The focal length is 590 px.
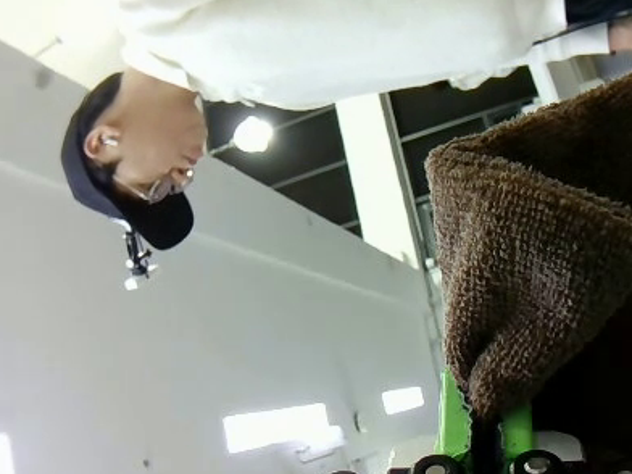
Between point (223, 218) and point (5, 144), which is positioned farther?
point (223, 218)

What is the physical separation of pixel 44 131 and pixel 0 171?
0.259 m

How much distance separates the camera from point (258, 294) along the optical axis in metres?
3.361

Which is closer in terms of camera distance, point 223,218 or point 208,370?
point 208,370

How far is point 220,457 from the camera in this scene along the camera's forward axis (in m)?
2.543

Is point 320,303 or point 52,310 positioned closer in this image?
point 52,310

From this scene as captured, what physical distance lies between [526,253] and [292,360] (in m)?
3.423

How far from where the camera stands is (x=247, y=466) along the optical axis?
2694mm

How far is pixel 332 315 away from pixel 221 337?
1.410m

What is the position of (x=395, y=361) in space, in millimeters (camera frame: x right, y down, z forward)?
(680, 1083, 4979)

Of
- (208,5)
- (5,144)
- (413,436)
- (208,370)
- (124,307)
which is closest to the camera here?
(208,5)

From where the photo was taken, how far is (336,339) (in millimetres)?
4074

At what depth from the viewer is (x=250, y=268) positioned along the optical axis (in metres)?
3.370

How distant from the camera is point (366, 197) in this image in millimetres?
6739

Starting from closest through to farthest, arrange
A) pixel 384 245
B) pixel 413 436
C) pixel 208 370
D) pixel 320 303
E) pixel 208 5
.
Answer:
pixel 208 5 < pixel 208 370 < pixel 320 303 < pixel 413 436 < pixel 384 245

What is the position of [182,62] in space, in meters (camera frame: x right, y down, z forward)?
(-0.174, -0.223, 0.723)

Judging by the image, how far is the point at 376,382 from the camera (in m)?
4.480

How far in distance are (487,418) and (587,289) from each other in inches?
1.39

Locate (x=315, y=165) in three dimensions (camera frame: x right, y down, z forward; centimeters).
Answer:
(-1.6, -85.6, 699.2)

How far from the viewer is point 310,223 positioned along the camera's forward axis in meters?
4.340

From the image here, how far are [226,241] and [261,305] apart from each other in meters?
0.435

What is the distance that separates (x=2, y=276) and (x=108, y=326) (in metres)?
0.528

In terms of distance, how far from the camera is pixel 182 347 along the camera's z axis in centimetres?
259.5
